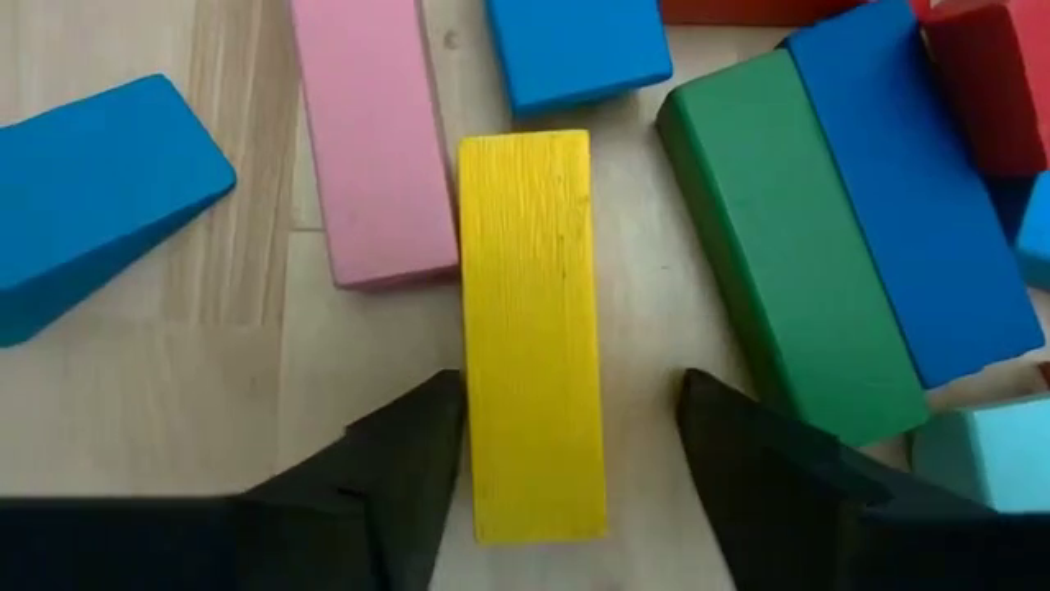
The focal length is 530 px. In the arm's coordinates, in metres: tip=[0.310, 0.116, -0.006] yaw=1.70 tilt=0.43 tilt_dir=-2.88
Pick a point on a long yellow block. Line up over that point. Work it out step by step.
Long yellow block: pixel (525, 330)
Where the gripper would land: (579, 388)
Offset right in the image: about -0.011 m
Offset up in the image: about 0.011 m
Image right, in the arm's axes = (cos(yaw), sin(yaw)) = (cos(1.70), sin(1.70)) = (-0.129, 0.992)
Image up, in the arm's axes = (-sin(yaw), cos(yaw)) = (-0.992, -0.129)
Move = offset right * image right + offset up * image up = -0.011 * (-0.129, 0.992) + 0.011 * (-0.992, -0.129) = (-0.009, -0.012) m
New position = tip + move = (0.310, 0.116) + (-0.009, -0.012) = (0.301, 0.104) m
Distance to move = sqrt((-0.009)^2 + (-0.012)^2) = 0.015 m
Lined up already (within 0.02 m)? 0.015 < 0.02, so yes
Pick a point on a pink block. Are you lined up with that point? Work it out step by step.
Pink block: pixel (374, 138)
Where the gripper would land: (579, 388)
Offset right in the image: about -0.040 m
Offset up in the image: about 0.049 m
Image right, in the arm's axes = (cos(yaw), sin(yaw)) = (cos(1.70), sin(1.70)) = (-0.129, 0.992)
Image up, in the arm's axes = (-sin(yaw), cos(yaw)) = (-0.992, -0.129)
Move = offset right * image right + offset up * image up = -0.040 * (-0.129, 0.992) + 0.049 * (-0.992, -0.129) = (-0.043, -0.046) m
New position = tip + move = (0.310, 0.116) + (-0.043, -0.046) = (0.267, 0.070) m
Distance to move = sqrt((-0.043)^2 + (-0.046)^2) = 0.063 m
Lined up (within 0.02 m)? 0.063 >= 0.02, so no
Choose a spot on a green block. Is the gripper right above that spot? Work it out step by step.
Green block: pixel (788, 279)
Where the gripper would land: (579, 388)
Offset right in the image: about 0.039 m
Offset up in the image: about 0.021 m
Image right, in the arm's axes = (cos(yaw), sin(yaw)) = (cos(1.70), sin(1.70)) = (-0.129, 0.992)
Image up, in the arm's axes = (-sin(yaw), cos(yaw)) = (-0.992, -0.129)
Move = offset right * image right + offset up * image up = 0.039 * (-0.129, 0.992) + 0.021 * (-0.992, -0.129) = (-0.026, 0.036) m
New position = tip + move = (0.310, 0.116) + (-0.026, 0.036) = (0.284, 0.152) m
Distance to move = sqrt((-0.026)^2 + 0.036^2) = 0.044 m
Lined up (within 0.02 m)? 0.044 >= 0.02, so no
